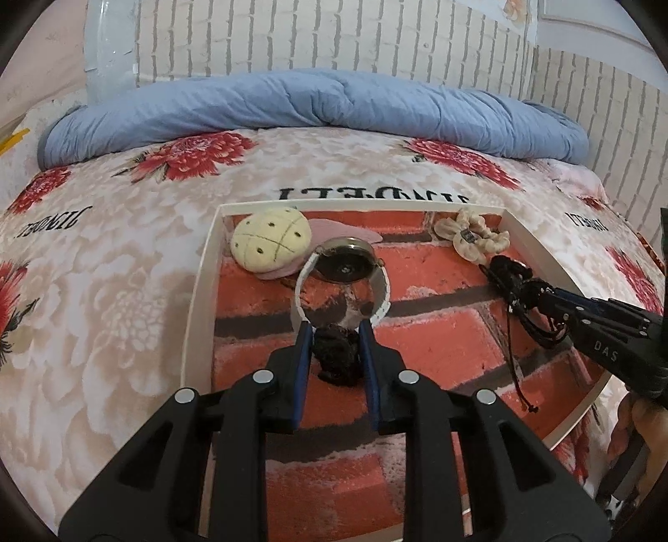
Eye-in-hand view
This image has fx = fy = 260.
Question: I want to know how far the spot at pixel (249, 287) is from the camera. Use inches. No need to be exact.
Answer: About 7 inches from the camera.

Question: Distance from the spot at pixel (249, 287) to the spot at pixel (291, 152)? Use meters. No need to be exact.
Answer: approx 0.30 meters

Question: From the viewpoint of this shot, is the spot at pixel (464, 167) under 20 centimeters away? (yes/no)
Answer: no

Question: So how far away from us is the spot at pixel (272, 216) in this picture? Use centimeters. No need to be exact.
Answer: I'd say 18 centimeters.

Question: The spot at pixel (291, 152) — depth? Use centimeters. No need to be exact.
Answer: 40 centimeters.

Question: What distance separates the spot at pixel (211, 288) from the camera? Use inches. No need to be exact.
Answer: It's about 6 inches away.

